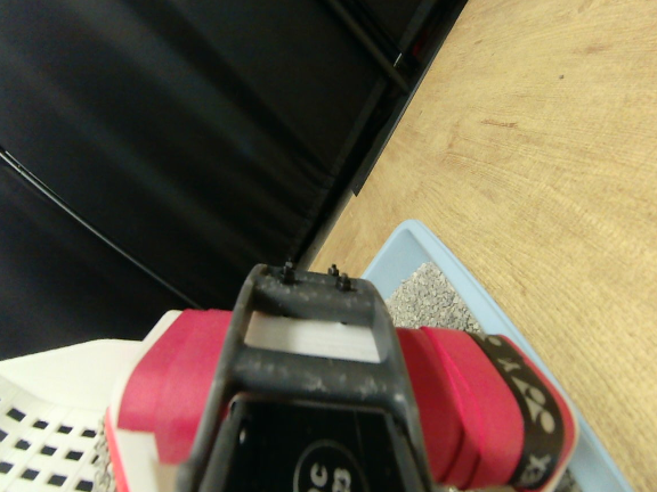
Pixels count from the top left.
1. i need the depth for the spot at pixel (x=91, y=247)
It's roughly 53.9 cm from the lens.
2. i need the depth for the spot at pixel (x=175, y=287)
It's roughly 60.0 cm from the lens.
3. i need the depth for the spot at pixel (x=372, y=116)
It's roughly 60.4 cm from the lens.
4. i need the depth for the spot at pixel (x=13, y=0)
It's roughly 41.2 cm from the lens.
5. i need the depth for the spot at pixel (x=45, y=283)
It's roughly 50.8 cm from the lens.
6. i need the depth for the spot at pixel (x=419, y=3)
It's roughly 54.0 cm from the lens.
